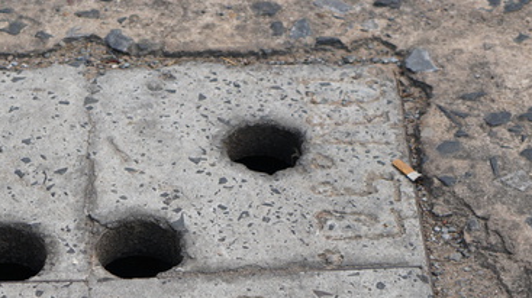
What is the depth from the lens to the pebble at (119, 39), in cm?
378.1
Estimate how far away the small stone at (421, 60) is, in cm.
369.5
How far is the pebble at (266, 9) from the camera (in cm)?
390.8
